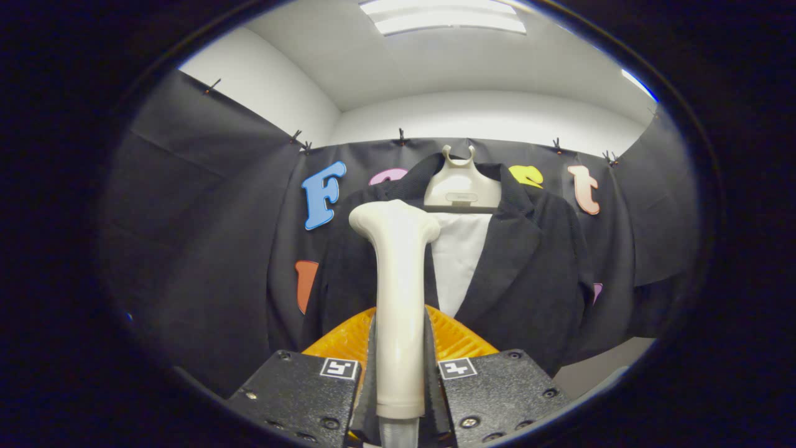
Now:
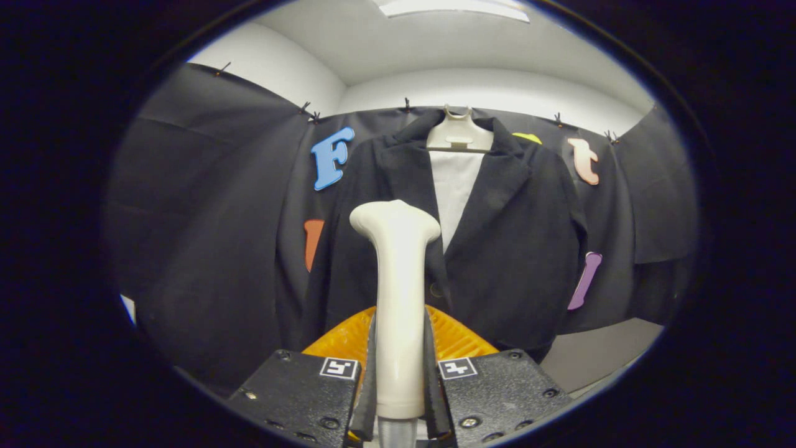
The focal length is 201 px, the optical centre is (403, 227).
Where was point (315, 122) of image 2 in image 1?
[306, 152]
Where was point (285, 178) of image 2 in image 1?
[275, 214]
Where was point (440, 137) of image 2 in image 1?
[440, 191]
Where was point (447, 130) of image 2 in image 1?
[447, 180]
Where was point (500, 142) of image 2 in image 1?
[510, 200]
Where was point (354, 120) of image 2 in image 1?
[346, 153]
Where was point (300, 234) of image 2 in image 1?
[291, 274]
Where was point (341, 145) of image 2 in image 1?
[332, 182]
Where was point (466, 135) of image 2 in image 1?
[469, 189]
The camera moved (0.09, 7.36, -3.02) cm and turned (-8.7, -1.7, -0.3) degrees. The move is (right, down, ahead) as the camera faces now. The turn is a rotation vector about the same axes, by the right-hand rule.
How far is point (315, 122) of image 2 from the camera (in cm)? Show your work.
Same point in image 1: (306, 152)
Lens distortion: too large to triangulate
Estimated depth: about 91.6 cm
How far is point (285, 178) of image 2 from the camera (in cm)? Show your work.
Same point in image 1: (275, 214)
Lens distortion: too large to triangulate
Estimated depth: about 78.6 cm
